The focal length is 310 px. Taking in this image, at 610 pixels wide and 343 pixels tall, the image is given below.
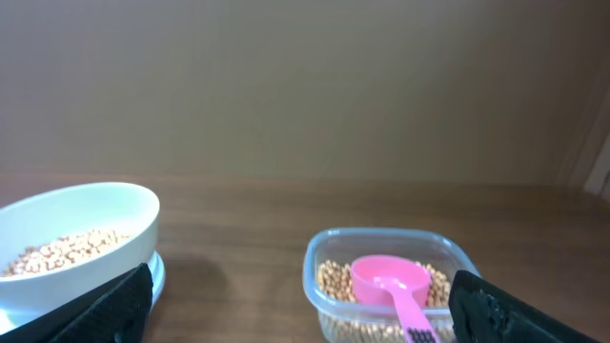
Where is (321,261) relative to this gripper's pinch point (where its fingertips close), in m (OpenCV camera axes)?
(0.022, 0.063, 0.238)

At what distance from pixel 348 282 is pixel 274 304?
85mm

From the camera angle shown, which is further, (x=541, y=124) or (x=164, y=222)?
(x=541, y=124)

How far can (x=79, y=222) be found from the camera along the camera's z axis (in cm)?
37.0

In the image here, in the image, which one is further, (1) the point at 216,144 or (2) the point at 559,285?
(1) the point at 216,144

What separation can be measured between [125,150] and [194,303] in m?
0.428

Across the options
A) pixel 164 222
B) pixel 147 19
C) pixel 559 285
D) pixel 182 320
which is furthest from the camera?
pixel 147 19

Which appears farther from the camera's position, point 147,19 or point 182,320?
point 147,19

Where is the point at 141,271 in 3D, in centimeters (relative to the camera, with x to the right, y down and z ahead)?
(-4.6, 2.9, 8.8)

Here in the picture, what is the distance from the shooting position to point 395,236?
0.341m

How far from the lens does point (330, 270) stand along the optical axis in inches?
13.15

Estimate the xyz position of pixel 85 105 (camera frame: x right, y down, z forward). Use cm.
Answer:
(-42.4, -12.9, 60.0)

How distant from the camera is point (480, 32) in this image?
519 mm

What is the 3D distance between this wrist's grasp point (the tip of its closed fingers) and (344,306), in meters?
0.174

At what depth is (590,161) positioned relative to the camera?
60.2 centimetres

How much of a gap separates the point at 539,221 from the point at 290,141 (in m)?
0.451

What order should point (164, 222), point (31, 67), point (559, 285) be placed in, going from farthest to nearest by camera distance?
point (31, 67)
point (164, 222)
point (559, 285)

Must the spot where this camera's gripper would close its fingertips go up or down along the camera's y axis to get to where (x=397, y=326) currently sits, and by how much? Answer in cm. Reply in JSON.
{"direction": "down", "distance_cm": 8.8}

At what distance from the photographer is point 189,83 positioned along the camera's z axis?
1.884 ft

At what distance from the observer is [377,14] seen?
0.515 m

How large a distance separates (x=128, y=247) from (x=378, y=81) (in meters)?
0.469

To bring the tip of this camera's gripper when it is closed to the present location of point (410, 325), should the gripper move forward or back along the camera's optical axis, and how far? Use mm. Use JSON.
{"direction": "forward", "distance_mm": 125}

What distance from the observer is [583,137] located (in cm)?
58.3

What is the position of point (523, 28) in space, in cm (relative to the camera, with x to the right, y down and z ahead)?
(37.3, -24.0, 51.4)

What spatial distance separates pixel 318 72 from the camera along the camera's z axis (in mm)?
557

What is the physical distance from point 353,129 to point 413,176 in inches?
6.40

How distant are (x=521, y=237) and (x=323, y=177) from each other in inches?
13.74
